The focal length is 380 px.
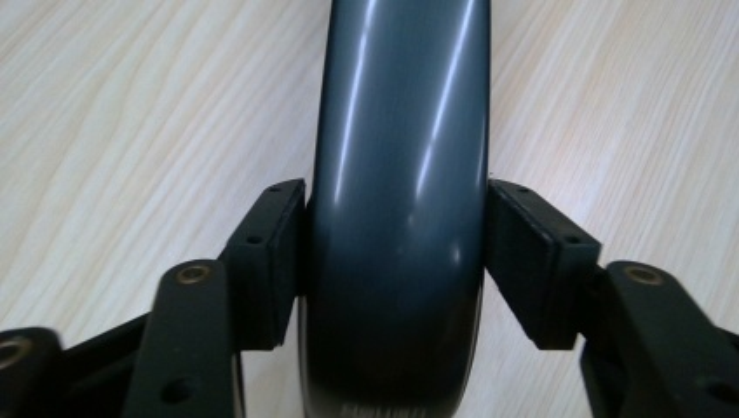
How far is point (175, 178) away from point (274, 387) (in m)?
0.092

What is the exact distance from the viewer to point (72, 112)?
0.530 feet

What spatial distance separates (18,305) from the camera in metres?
0.142

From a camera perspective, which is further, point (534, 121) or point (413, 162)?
point (534, 121)

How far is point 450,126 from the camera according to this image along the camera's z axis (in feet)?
0.276

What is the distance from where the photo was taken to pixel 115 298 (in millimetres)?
144

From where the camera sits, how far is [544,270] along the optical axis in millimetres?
73

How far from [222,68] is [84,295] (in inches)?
4.26

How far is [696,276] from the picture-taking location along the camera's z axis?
0.153m

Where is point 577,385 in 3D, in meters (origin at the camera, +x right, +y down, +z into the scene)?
(0.079, 0.067, 0.142)

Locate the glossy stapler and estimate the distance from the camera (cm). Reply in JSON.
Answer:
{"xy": [396, 175], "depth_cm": 8.2}

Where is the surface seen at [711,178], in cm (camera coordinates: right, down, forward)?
(14.8, -1.3, 16.2)

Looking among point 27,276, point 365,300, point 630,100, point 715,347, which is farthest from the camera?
point 630,100

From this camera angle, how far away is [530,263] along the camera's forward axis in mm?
77

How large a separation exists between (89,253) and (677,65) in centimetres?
26.8

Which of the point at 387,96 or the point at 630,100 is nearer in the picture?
the point at 387,96

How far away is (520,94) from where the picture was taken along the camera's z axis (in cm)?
16.9

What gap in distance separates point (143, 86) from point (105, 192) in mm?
50
